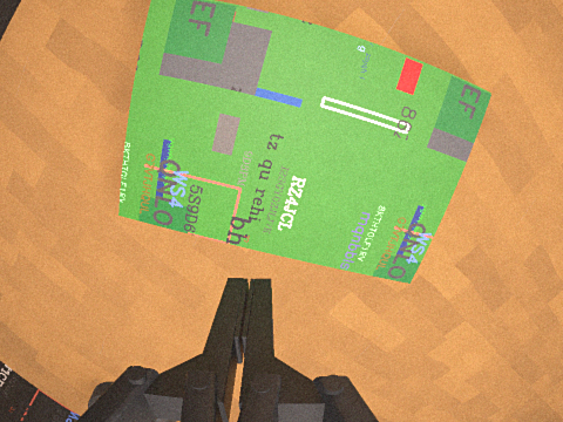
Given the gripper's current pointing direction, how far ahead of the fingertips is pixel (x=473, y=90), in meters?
0.089 m.
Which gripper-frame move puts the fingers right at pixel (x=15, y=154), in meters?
Left: 0.170 m, up: 0.022 m, forward: 0.096 m.
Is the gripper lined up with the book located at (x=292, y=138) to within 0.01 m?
No.
